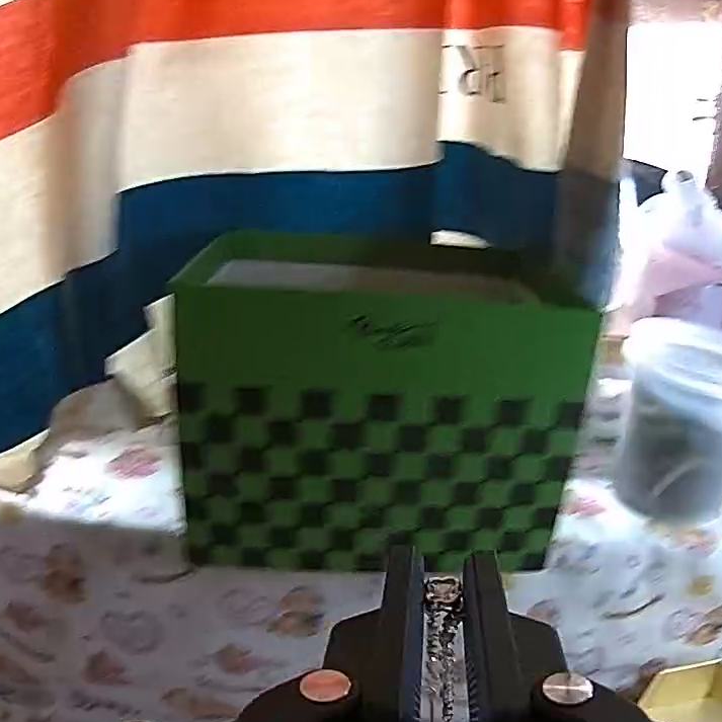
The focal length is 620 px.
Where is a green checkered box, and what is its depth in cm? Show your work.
Position in the image: (344, 426)
Edges: (177, 397), (580, 411)
Size in the image = sqrt((580 - 177)^2 + (411 - 397)^2) = 403 px
True size: about 16.6 cm
Distance from the camera = focal length * true size / size in the image = 620 * 16.6 / 403 = 25.5 cm
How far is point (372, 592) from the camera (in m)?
0.311
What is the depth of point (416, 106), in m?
0.311
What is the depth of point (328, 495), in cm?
26.0
